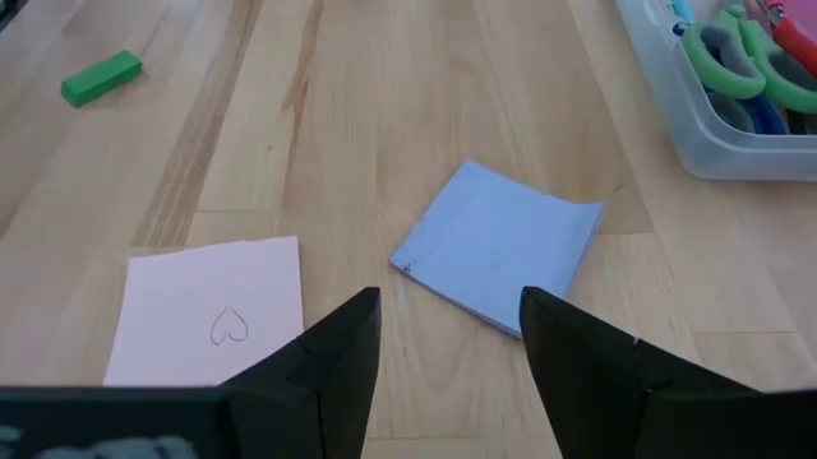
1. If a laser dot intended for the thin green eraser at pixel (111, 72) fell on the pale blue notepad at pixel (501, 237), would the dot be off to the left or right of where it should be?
right
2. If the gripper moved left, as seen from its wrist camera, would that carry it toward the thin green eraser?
yes
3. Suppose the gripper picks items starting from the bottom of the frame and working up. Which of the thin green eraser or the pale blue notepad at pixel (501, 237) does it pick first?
the pale blue notepad
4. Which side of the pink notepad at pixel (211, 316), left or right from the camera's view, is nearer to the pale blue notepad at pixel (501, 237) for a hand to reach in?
right
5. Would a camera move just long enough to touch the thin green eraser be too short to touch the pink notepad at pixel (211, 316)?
no
